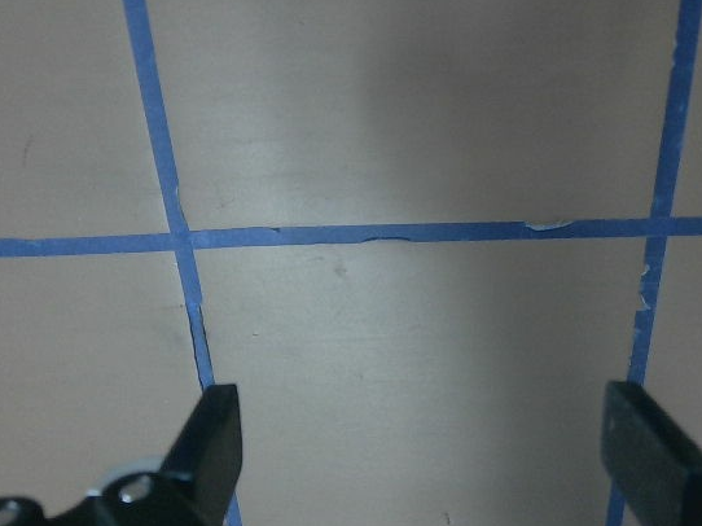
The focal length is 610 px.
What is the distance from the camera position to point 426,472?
0.364 metres

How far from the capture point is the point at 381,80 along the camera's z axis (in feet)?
0.898

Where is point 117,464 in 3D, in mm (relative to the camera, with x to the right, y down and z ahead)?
(-145, 125, 385)

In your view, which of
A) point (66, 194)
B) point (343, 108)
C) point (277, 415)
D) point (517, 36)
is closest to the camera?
point (517, 36)

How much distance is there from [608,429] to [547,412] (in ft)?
0.692

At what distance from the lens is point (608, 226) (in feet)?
0.956

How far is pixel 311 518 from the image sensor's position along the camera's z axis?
388 millimetres

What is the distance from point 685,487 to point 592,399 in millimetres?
243

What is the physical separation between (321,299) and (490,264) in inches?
3.53

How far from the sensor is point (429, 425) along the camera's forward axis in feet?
1.147

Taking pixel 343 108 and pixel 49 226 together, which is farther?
pixel 49 226

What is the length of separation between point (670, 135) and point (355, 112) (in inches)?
5.72

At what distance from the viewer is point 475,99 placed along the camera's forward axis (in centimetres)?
27.3

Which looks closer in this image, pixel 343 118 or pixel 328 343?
pixel 343 118

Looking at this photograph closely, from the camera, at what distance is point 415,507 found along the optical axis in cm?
37.6

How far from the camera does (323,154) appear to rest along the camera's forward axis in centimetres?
29.1

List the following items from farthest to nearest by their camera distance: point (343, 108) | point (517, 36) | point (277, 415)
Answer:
point (277, 415), point (343, 108), point (517, 36)

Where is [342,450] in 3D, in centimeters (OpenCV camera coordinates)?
(-0.5, 11.1, 36.3)

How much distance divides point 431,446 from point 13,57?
0.972 feet

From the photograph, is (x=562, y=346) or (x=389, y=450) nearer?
(x=562, y=346)

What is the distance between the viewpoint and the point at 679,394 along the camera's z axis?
0.327 meters

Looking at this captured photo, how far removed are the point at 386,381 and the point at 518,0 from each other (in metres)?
0.205

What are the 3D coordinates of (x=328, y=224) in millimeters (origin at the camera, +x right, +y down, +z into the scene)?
(-11, -19, 305)
